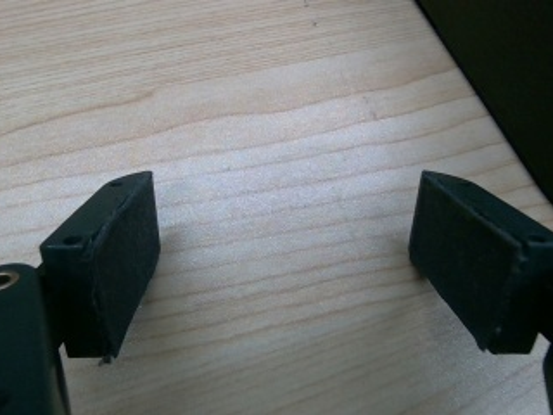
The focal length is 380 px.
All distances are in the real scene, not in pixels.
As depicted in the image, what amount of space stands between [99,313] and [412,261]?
79 mm

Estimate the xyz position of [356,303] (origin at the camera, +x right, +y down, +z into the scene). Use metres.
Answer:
(0.021, 0.025, 0.099)

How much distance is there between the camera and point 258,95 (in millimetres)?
127

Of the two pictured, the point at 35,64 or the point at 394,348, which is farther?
the point at 35,64

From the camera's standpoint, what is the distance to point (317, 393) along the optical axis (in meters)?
0.090

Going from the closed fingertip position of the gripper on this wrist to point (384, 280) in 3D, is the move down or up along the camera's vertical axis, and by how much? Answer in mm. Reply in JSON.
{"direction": "down", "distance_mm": 24}

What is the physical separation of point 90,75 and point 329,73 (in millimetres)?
84

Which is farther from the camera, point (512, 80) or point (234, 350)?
point (512, 80)

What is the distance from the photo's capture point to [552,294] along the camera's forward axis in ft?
0.213

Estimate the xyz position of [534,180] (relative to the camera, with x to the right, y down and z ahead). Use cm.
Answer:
(7.8, -0.8, 11.6)

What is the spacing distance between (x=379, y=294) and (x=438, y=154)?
5.0 centimetres

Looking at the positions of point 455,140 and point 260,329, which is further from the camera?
point 455,140

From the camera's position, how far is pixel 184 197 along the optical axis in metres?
0.110

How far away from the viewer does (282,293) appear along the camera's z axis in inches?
3.92

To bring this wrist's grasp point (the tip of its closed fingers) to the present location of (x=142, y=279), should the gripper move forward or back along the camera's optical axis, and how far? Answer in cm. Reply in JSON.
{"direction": "back", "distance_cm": 2.7}

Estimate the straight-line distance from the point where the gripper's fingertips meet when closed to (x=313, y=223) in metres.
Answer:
0.014

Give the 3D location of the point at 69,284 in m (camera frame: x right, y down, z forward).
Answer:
(-0.034, 0.013, 0.061)

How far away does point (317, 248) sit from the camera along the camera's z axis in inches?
4.15

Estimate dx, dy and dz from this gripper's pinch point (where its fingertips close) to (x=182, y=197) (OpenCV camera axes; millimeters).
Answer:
(-28, 2, 2)

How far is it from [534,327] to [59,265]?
0.083 m

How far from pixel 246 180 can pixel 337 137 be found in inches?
1.31

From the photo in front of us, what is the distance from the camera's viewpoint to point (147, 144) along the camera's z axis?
0.385 feet

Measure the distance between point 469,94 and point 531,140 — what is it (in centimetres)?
2.7

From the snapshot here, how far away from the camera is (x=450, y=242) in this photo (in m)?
0.082

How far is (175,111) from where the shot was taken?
0.123 metres
